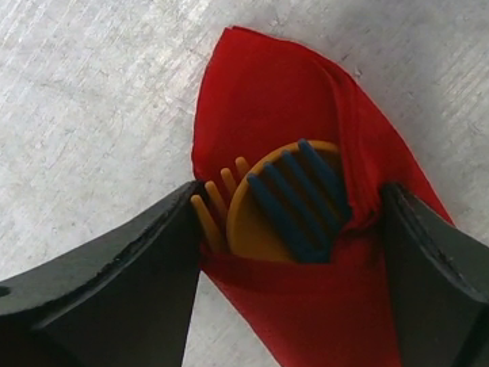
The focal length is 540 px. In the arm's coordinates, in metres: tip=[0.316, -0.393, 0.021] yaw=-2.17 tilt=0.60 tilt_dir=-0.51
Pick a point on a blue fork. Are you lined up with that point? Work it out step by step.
Blue fork: at (319, 206)
Spot straight below the gripper: (296, 191)
Error right in the picture ≈ 0.007 m
Error up in the picture ≈ 0.001 m
Picture right, in the arm's axes = (cos(yaw), sin(yaw)) = (cos(-2.17), sin(-2.17)) = (-0.564, -0.826)
Picture up, in the arm's axes = (-sin(yaw), cos(yaw)) = (0.826, -0.564)
Move = error right × picture right + error up × picture up = 0.007 × (-0.564, -0.826) + 0.001 × (0.826, -0.564) = (-0.003, -0.006) m
Target = tip + move = (0.316, -0.393) + (-0.003, -0.006) = (0.313, -0.399) m
Distance to move = √((-0.003)² + (-0.006)²) = 0.007 m
Lined up (within 0.02 m)? 0.007 < 0.02, so yes
